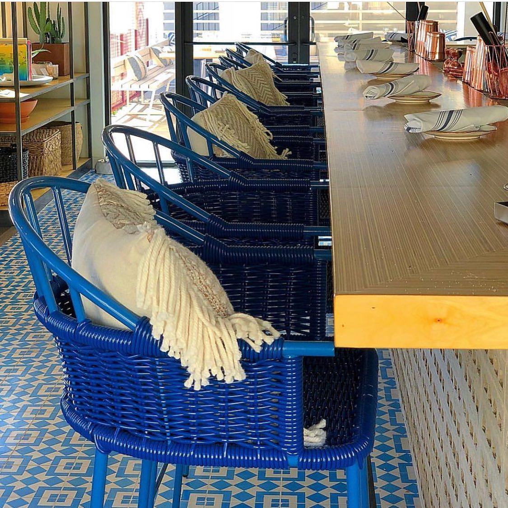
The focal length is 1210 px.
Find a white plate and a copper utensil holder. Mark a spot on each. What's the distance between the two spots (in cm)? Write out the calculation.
White plate: at (463, 133), depth ≈ 359.2 cm
Copper utensil holder: at (479, 67), depth ≈ 445.3 cm
Gap across the image ≈ 38.8 cm
Depth gap = 445.3 - 359.2 = 86.1 cm
Straight-line distance = √(gap across the image² + depth gap²) = √(38.8² + 86.1²) = 94.4 cm
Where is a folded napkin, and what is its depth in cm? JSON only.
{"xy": [398, 86], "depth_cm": 428.5}
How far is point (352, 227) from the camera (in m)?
2.80
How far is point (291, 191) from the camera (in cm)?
407.9
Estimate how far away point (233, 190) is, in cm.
405.0
